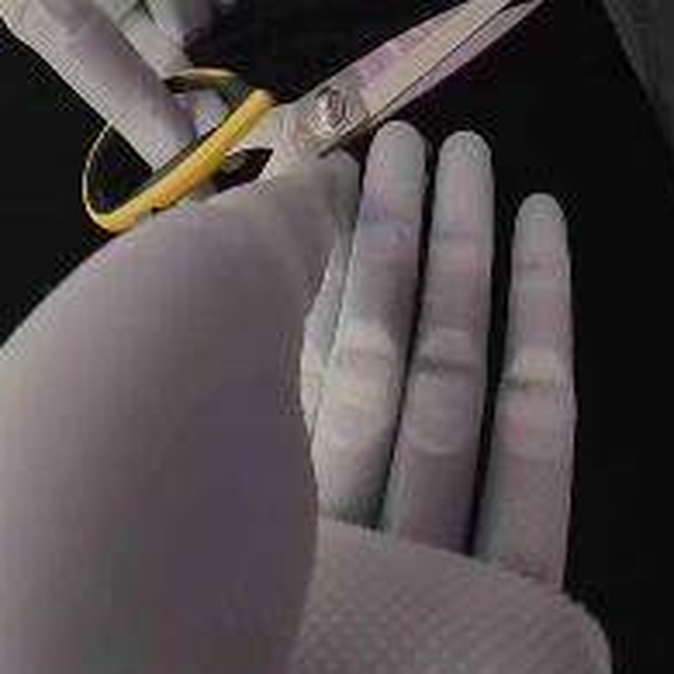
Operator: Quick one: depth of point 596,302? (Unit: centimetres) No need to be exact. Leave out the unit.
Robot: 54
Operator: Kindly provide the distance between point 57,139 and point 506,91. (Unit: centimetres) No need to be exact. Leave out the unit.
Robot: 75
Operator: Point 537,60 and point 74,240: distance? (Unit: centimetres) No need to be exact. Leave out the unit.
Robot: 74
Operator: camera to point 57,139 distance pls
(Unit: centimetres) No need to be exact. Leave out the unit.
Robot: 70
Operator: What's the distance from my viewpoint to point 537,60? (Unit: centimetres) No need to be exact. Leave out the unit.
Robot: 63
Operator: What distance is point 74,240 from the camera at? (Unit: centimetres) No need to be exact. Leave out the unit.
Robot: 64
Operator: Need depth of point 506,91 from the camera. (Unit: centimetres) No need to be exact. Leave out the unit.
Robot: 62
